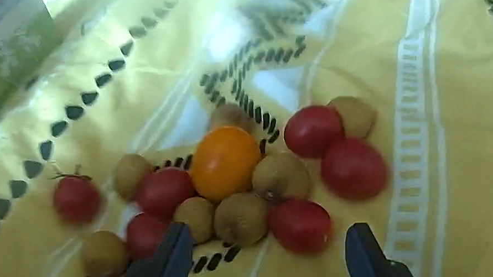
1. Is the width of the red tomato-like fruit at <310, 132> larger than 1.9 inches?
no
2. Tell me if the brown kiwi-like fruit at <242, 217> is up or down from the red tomato-like fruit at <310, 132> in this photo.
down
3. Is the brown kiwi-like fruit at <242, 217> too wide for the fingers, given they open to 2 inches?
no
